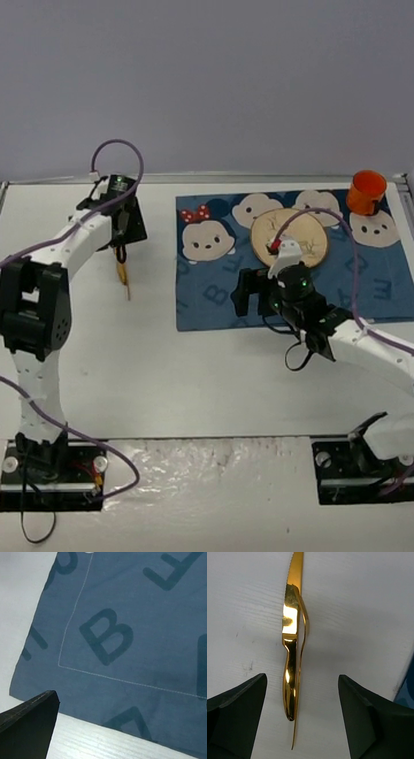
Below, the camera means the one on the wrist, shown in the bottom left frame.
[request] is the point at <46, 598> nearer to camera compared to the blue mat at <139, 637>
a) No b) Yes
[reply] a
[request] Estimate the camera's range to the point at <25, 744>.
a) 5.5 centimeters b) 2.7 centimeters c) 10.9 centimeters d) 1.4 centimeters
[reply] c
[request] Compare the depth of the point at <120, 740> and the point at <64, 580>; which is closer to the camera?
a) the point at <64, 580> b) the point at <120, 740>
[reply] b
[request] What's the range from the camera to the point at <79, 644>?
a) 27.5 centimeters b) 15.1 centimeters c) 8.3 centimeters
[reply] a
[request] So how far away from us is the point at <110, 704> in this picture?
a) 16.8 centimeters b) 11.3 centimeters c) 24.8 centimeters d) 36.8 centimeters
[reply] c
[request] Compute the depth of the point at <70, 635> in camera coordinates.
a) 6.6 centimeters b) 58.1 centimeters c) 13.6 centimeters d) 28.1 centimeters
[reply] d
